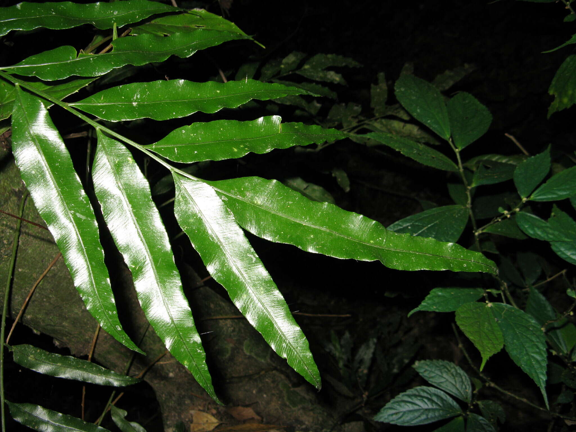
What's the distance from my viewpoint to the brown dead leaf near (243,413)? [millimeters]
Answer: About 280 mm.
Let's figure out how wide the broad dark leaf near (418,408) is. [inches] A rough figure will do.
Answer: About 1 in.
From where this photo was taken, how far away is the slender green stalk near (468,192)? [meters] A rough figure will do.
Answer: About 0.26 m.
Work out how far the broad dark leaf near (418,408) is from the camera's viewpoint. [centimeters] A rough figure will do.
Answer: About 26 cm.
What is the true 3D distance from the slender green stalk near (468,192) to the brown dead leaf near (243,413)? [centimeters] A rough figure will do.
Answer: About 21 cm.
